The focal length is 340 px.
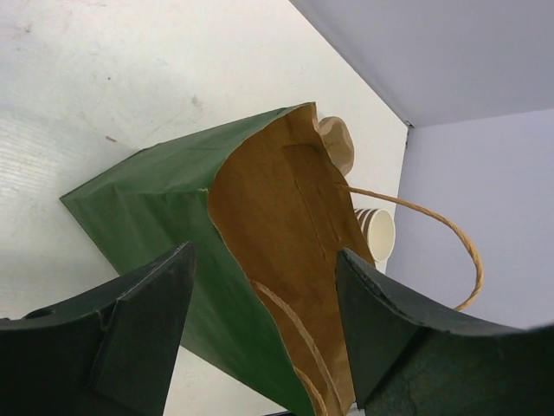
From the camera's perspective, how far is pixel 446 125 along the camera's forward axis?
92.3 cm

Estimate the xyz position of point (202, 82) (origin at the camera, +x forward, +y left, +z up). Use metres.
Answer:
(0.473, 0.101, 0.180)

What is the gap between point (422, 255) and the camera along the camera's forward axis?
0.871m

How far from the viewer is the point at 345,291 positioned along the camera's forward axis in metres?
0.121

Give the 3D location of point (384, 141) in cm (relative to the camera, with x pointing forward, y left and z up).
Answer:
(84.6, -27.3, 17.5)

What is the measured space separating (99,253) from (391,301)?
1.245ft

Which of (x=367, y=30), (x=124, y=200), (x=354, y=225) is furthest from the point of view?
(x=367, y=30)

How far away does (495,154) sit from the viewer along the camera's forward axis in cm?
81.8

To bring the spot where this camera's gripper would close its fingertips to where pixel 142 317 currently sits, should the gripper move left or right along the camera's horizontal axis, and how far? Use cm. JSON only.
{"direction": "left", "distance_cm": 3.1}

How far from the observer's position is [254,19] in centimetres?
53.4

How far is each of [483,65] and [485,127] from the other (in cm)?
22.6

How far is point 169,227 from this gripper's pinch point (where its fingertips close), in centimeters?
8.6

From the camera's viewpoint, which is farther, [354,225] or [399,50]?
[399,50]

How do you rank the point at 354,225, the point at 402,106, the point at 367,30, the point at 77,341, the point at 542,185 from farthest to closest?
the point at 402,106, the point at 542,185, the point at 367,30, the point at 354,225, the point at 77,341

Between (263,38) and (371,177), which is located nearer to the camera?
(263,38)

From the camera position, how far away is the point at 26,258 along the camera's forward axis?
337 millimetres

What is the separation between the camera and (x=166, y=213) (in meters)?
0.201

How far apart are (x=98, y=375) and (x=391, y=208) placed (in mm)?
885

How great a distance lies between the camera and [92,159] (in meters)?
0.377

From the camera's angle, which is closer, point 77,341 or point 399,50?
point 77,341

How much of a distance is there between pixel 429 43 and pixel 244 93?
39.8 cm

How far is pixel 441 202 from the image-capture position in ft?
2.872

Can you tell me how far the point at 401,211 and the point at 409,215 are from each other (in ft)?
0.091

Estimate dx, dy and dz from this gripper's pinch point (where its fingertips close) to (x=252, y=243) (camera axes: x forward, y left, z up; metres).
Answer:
(0.215, 0.019, -0.016)

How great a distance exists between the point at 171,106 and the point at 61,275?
24.0 centimetres

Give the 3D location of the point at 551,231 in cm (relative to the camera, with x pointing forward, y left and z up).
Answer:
(70.2, -57.8, -4.1)

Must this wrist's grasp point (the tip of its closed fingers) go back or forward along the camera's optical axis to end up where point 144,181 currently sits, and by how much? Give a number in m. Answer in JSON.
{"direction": "forward", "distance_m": 0.078}
